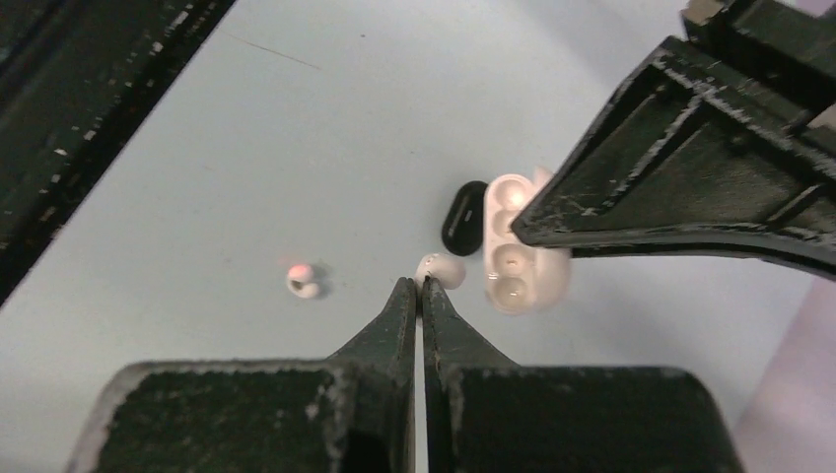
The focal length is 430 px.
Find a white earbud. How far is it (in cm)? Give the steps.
Position in the image: (303, 286)
Edges: (296, 265), (307, 298)
Apparent span = √((307 − 296)² + (298 − 265)²) = 35 px
True span ≈ 2.8 cm
Depth = focal length × true span ÷ apparent span = 430 × 2.8 ÷ 35 = 34.4 cm
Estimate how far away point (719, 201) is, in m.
0.13
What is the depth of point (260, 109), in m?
0.32
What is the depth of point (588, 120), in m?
0.41
